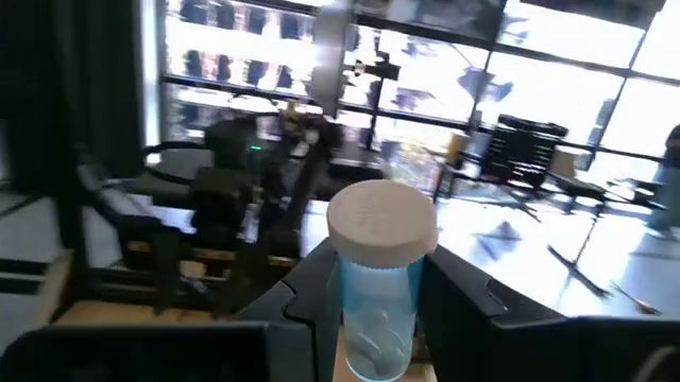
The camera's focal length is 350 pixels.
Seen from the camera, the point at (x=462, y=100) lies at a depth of 3.5 m.
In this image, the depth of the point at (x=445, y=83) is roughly 3.5 m.
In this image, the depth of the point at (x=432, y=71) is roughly 3.5 m.
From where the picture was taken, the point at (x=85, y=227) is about 0.6 m away.
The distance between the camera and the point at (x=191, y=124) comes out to 3.4 m.
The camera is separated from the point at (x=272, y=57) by 3.2 m.
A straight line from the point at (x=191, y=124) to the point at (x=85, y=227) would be 3.1 m long.
